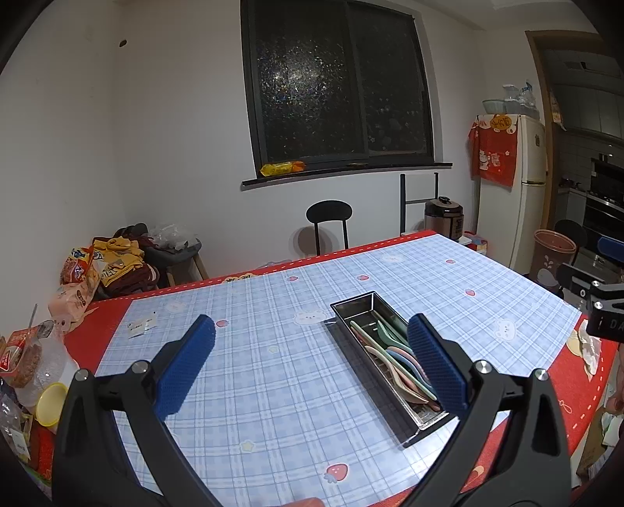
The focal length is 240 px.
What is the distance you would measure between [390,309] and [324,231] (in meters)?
1.081

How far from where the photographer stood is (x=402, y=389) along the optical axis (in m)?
0.277

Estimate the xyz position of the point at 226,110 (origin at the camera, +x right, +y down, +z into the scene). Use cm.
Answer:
(-47.5, -77.4, 111.3)

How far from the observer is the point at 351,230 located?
1.572m

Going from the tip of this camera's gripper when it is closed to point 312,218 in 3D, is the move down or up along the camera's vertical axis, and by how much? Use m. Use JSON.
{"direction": "up", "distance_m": 0.206}

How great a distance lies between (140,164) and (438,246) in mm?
1507

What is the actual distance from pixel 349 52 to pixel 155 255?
1.727m

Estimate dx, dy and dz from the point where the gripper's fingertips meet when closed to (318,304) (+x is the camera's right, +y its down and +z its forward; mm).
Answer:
(14, 82, 385)

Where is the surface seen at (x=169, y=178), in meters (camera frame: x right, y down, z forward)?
(-0.801, -0.404, 1.134)

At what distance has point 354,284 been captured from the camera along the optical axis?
57.4cm

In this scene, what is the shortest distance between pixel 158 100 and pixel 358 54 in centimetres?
134.8

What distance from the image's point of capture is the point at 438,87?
4.496ft

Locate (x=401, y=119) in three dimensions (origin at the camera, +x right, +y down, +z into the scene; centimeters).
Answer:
(68.6, -99.5, 154.8)

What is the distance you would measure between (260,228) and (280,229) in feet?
0.402

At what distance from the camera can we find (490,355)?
294 mm

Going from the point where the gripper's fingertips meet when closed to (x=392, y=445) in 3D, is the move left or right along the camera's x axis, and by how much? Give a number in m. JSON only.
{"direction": "right", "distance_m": 0.100}

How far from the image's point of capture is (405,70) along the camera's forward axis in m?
1.376

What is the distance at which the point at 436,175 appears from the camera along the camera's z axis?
1619mm

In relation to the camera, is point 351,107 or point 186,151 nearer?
point 186,151

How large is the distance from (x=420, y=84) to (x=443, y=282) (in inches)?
70.33

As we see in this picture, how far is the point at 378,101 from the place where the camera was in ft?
4.722

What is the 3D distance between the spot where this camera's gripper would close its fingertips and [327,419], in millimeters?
233

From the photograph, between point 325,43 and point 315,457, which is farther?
point 325,43

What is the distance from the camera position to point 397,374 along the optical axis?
300 millimetres

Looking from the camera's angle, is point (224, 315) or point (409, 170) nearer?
point (224, 315)

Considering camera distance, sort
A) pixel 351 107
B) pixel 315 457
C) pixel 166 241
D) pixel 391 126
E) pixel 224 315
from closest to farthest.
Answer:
pixel 315 457
pixel 224 315
pixel 166 241
pixel 351 107
pixel 391 126

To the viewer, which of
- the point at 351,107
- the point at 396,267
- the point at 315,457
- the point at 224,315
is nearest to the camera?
the point at 315,457
